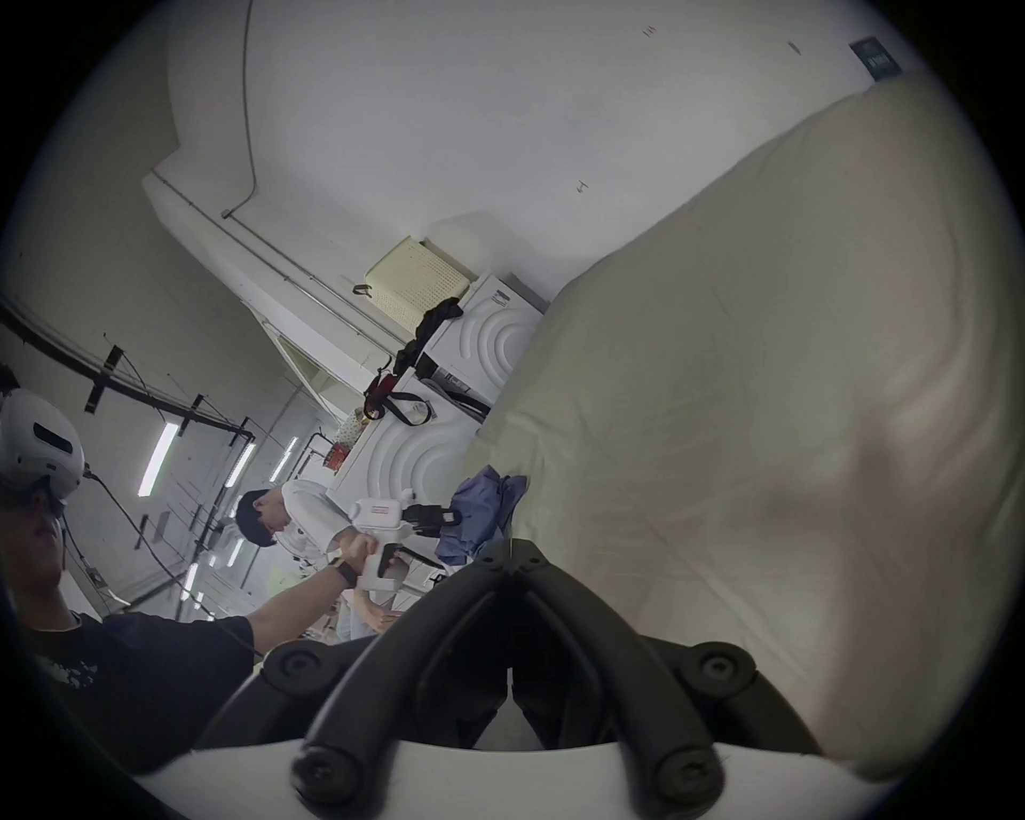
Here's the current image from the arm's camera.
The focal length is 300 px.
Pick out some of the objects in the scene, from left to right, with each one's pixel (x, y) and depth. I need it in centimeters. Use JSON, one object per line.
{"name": "white washing machine", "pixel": [391, 456], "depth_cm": 102.0}
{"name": "beige plastic basket", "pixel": [410, 280], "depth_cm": 139.8}
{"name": "white washing machine", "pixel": [479, 350], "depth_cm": 125.5}

